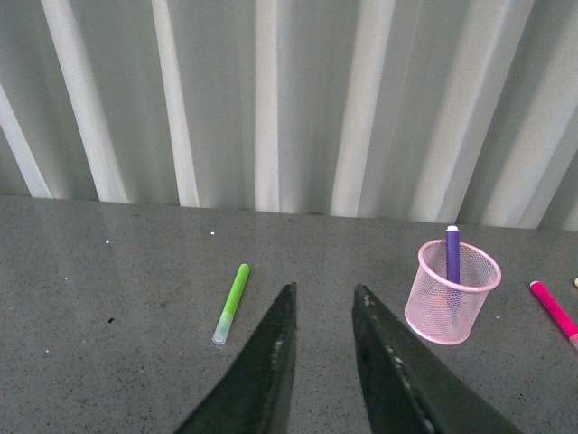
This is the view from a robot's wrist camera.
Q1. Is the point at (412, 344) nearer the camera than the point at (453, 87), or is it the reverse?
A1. The point at (412, 344)

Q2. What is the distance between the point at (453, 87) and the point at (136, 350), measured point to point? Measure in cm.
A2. Around 58.3 centimeters

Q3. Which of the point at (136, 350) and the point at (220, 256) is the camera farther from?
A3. The point at (220, 256)

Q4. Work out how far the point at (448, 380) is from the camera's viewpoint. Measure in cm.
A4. Around 6.4 centimeters

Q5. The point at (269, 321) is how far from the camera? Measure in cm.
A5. Around 8.0 centimeters

